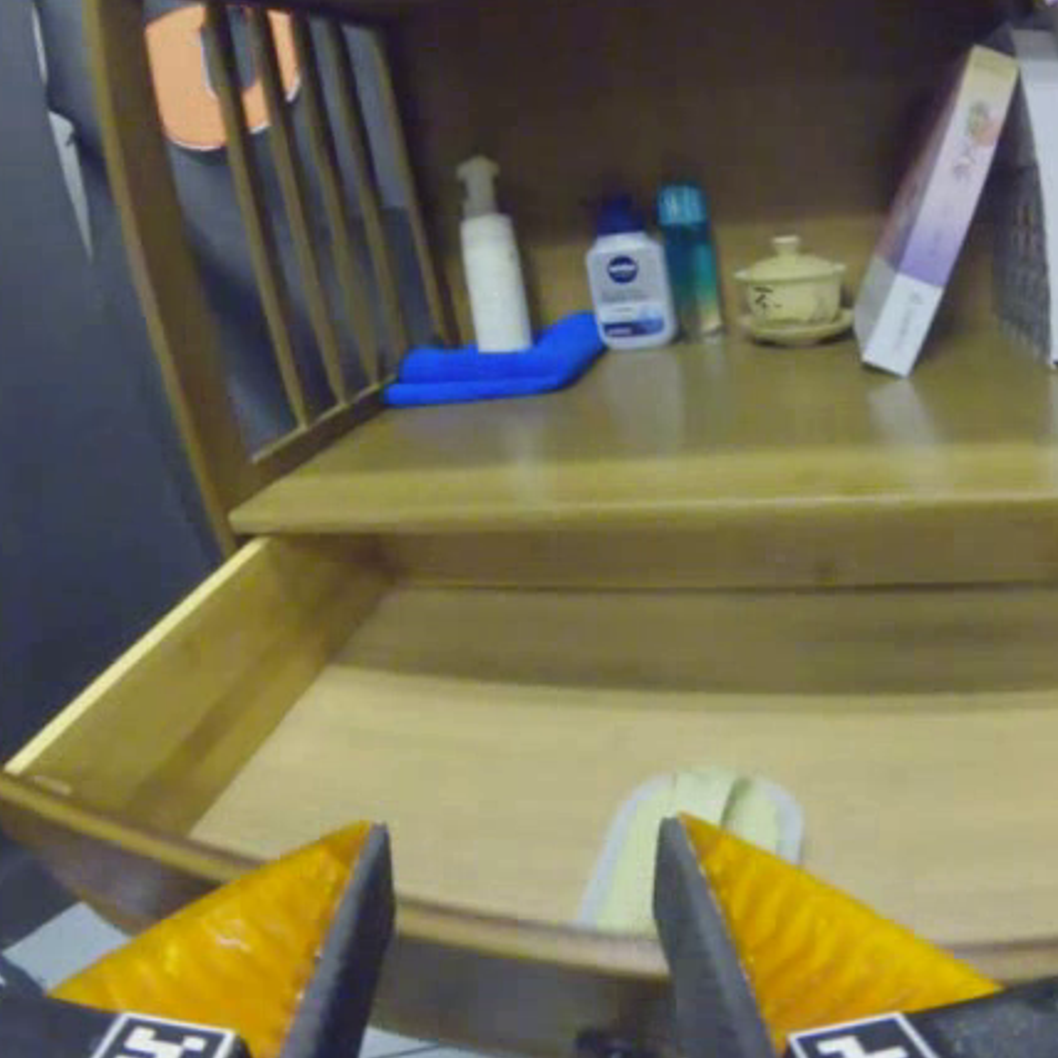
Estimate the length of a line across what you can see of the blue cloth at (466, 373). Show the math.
Physical span ≈ 16.7 cm
Edges: (386, 392), (601, 343)
Span in pixels = √((601 − 386)² + (392 − 343)²) = 221 px
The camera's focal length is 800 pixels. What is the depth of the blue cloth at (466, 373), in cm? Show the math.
Distance = focal length × physical span / span in pixels = 800 × 16.7 / 221 = 60.5 cm
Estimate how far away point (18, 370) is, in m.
1.03
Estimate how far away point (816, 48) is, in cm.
49.6
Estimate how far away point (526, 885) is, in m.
0.29
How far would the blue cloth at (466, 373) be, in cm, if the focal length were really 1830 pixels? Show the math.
Distance = focal length × physical span / span in pixels = 1830 × 16.7 / 221 = 138.3 cm
